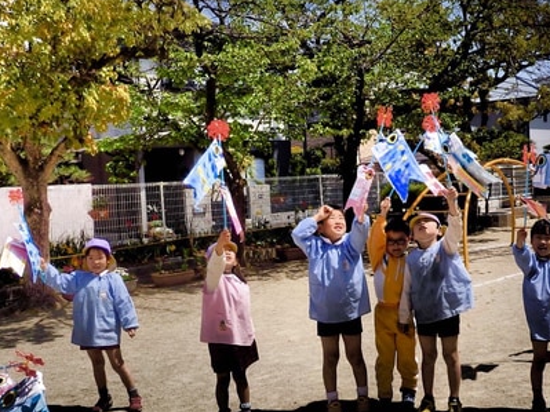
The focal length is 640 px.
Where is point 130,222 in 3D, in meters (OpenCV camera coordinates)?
(-3.12, 0.36, 14.28)

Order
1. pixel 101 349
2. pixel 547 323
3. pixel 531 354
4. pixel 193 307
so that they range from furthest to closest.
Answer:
pixel 193 307, pixel 531 354, pixel 101 349, pixel 547 323

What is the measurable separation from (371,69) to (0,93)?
8827 millimetres

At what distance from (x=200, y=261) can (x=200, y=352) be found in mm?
6587

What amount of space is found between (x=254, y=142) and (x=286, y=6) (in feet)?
11.1

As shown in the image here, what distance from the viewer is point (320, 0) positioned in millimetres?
16422

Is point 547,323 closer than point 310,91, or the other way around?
point 547,323

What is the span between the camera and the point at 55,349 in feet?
27.9

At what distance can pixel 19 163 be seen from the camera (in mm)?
10651

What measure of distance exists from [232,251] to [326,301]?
85 centimetres

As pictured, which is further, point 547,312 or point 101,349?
point 101,349

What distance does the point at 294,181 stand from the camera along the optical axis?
18145 mm

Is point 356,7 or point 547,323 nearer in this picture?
point 547,323

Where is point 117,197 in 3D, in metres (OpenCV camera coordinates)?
(-3.34, -0.18, 14.07)

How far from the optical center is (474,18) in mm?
15904

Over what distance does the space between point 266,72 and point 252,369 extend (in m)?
8.67

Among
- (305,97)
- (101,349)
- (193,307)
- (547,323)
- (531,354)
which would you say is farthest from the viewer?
(305,97)

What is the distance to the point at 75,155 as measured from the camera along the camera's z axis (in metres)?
21.2

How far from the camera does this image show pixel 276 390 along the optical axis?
20.2ft

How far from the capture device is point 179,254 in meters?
14.8

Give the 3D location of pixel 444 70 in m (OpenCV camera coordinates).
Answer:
(4.34, -3.46, 15.99)

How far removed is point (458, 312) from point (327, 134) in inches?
469

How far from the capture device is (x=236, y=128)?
47.3 feet
